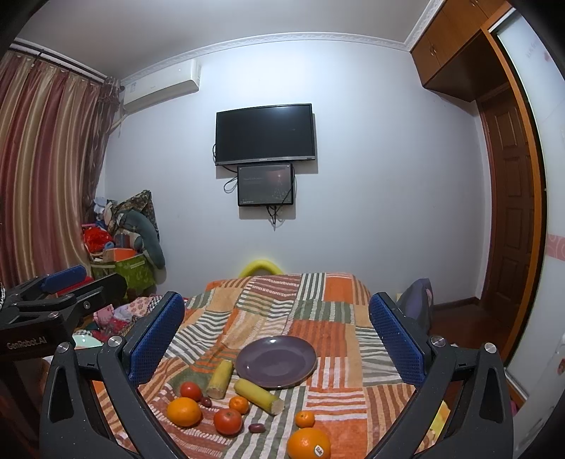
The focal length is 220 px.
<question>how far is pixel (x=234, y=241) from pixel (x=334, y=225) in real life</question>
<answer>Roughly 2.5 feet in a straight line.</answer>
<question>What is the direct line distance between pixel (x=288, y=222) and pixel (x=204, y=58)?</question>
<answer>5.6 feet</answer>
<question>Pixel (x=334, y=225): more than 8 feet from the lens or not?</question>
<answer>No</answer>
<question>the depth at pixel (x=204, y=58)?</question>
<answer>4.7 feet or so.</answer>
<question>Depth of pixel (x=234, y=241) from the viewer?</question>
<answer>5.3 feet or so.</answer>
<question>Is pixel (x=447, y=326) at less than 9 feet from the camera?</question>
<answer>Yes</answer>
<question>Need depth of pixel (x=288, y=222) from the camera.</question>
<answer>5.1 feet from the camera.</answer>
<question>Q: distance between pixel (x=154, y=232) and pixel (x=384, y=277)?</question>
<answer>~6.1 feet</answer>
